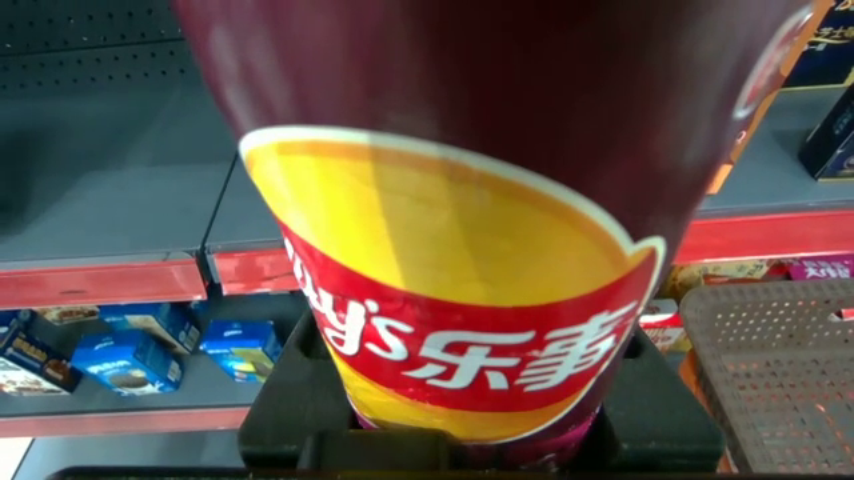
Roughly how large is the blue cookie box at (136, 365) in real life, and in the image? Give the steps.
Real size ~ 15.8 cm
Opposite edges: (88, 335), (175, 390)
Apparent size = sqrt((175 - 88)**2 + (390 - 335)**2) = 103 px
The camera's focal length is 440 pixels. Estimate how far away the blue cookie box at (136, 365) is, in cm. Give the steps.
Depth = focal length * real size / apparent size = 440 * 15.8 / 103 = 67.5 cm
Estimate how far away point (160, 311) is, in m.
0.716
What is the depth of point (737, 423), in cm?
32.8
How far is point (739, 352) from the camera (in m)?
0.419
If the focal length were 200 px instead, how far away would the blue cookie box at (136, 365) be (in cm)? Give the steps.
Depth = focal length * real size / apparent size = 200 * 15.8 / 103 = 30.7 cm
